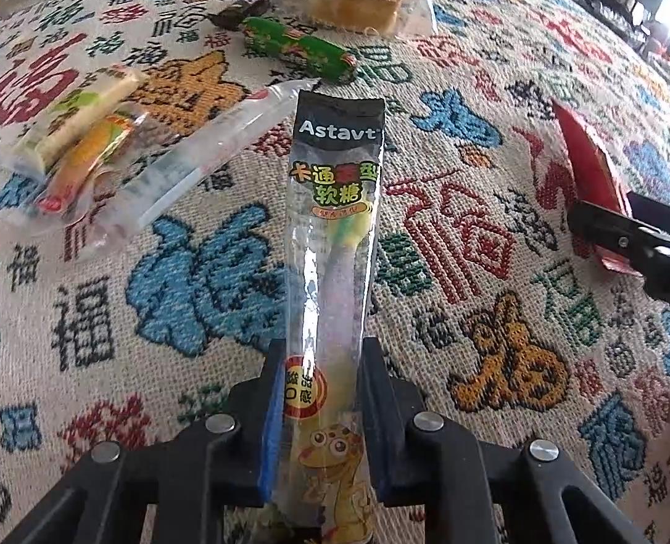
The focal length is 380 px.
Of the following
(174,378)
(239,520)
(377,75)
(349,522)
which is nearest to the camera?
(349,522)

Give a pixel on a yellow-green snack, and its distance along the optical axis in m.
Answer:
(83, 119), 0.170 m

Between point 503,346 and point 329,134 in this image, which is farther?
point 503,346

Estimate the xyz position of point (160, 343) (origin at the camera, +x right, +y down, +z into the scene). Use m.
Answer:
(-0.067, 0.028, 0.135)

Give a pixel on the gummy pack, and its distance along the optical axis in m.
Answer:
(331,261), 0.119 m

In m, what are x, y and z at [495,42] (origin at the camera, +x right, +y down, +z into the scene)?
(0.158, -0.219, 0.296)

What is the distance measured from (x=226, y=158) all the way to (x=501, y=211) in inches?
5.62

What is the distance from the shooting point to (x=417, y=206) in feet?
0.594

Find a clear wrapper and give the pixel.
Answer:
[194,163]

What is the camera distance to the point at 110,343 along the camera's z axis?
0.131 m

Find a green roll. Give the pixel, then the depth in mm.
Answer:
[299,49], 213 mm

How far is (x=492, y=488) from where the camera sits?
64 mm

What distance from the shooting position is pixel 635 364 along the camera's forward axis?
15.5cm

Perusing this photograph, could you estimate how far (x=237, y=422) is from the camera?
2.95 inches

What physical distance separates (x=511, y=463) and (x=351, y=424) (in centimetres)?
4.8

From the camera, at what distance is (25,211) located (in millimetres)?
151

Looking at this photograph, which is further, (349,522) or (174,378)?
(174,378)

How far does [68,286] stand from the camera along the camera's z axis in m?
0.139

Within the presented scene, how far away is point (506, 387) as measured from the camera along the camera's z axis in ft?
0.466

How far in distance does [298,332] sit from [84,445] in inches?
3.79

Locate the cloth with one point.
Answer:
(194, 311)

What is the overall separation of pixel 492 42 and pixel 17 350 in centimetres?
42.1
